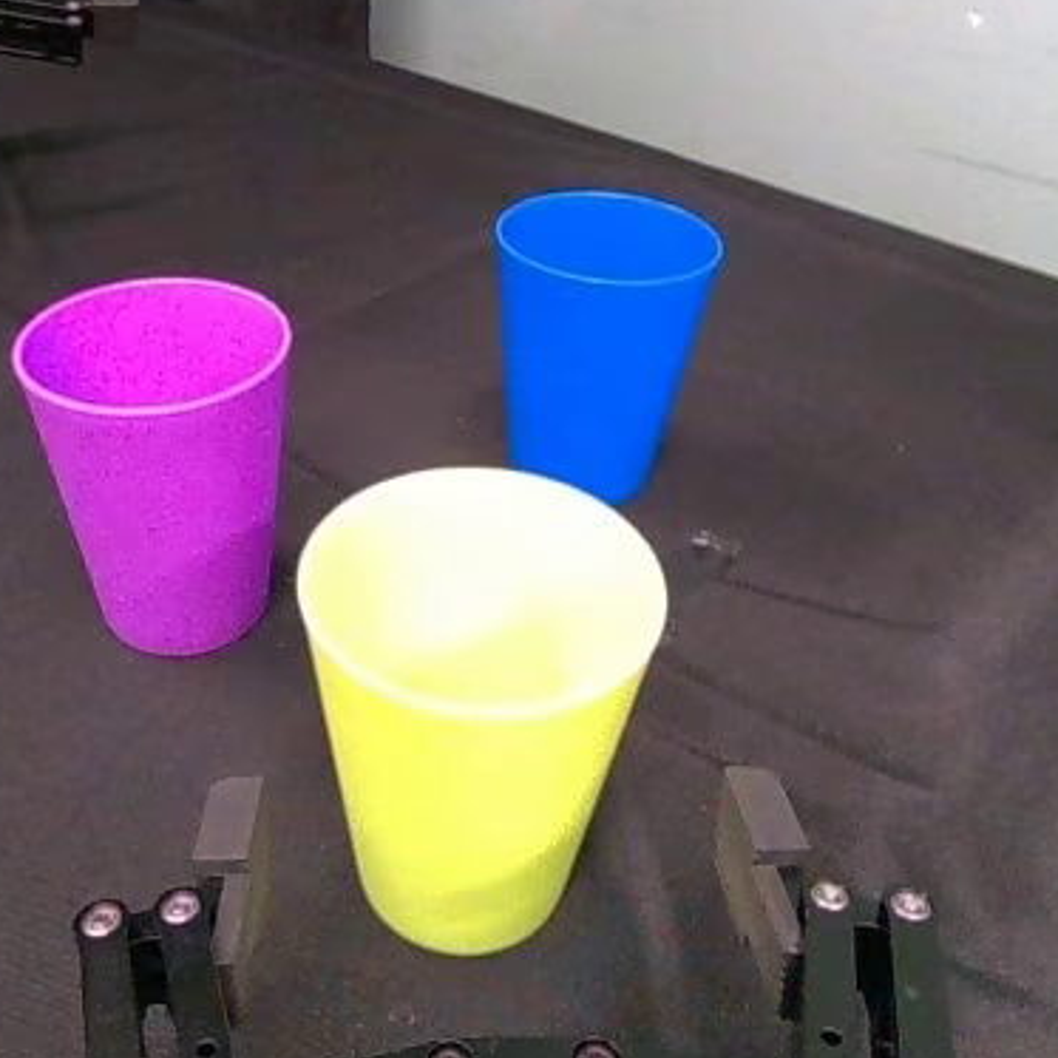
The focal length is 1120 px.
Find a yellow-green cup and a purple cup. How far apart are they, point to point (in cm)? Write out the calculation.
Yellow-green cup: pixel (483, 608), depth ≈ 22.7 cm
Purple cup: pixel (148, 378), depth ≈ 29.4 cm
Difference in the image plane ≈ 9.9 cm
Depth difference = 29.4 - 22.7 = 6.7 cm
Total distance = √(difference in the image plane² + depth difference²) = √(9.9² + 6.7²) = 12.0 cm
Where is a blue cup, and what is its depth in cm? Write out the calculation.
Location: (597, 415)
Opposite edges: (502, 306), (685, 367)
Apparent span = √((685 - 502)² + (367 - 306)²) = 193 px
True span ≈ 5.5 cm
Distance = focal length × true span / apparent span = 1120 × 5.5 / 193 = 31.9 cm
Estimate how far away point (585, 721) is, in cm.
17.3
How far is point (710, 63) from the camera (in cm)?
86.1
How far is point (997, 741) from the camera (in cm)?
27.3
